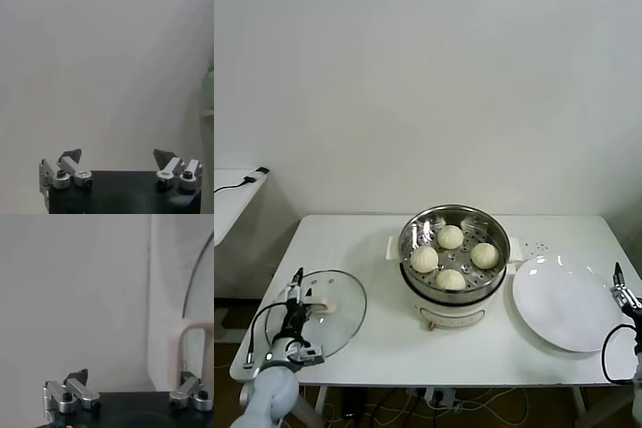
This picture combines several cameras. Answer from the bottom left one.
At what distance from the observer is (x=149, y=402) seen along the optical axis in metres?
0.16

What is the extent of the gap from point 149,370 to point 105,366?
0.13 metres

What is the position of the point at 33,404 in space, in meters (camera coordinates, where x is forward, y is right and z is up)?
(0.635, -0.226, -0.258)

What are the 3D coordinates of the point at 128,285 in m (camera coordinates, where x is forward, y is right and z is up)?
(0.570, 0.060, 0.099)

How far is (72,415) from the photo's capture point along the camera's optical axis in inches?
5.76

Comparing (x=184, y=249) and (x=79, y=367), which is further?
(x=79, y=367)

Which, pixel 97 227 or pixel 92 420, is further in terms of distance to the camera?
pixel 97 227

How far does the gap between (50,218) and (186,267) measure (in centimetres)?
39.3

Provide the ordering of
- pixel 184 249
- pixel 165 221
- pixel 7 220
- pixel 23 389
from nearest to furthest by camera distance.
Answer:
1. pixel 184 249
2. pixel 165 221
3. pixel 7 220
4. pixel 23 389

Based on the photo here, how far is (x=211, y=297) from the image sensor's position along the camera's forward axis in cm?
23.0

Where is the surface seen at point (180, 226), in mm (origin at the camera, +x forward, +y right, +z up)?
(330, 121, 156)

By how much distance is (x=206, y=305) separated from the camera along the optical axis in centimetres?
24.2

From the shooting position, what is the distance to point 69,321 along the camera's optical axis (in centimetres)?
58.7

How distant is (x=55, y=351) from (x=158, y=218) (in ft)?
1.45

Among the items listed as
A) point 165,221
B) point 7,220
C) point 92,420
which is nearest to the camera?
point 92,420

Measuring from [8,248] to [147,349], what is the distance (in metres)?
0.47

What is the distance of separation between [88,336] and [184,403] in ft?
1.51

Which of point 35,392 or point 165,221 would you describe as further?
point 35,392

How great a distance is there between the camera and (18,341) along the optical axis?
59.4cm

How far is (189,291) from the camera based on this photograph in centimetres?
28.7

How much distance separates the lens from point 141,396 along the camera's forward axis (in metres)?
0.17

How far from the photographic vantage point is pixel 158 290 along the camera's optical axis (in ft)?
1.52

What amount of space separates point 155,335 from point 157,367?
0.08 metres
